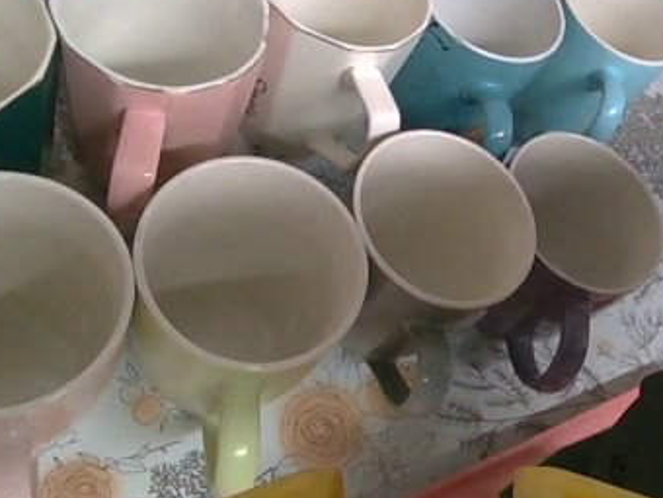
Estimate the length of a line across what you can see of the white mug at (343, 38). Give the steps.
True size ≈ 6.4 cm
Endpoints: (269, 34), (417, 42)
Apparent size = sqrt((417 - 269)^2 + (42 - 34)^2) = 148 px
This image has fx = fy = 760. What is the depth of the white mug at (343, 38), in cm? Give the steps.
Depth = focal length * true size / apparent size = 760 * 6.4 / 148 = 32.9 cm
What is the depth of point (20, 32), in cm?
28.4
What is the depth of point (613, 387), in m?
0.423
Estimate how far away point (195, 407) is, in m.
0.291
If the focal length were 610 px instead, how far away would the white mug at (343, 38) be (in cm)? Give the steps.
Depth = focal length * true size / apparent size = 610 * 6.4 / 148 = 26.4 cm
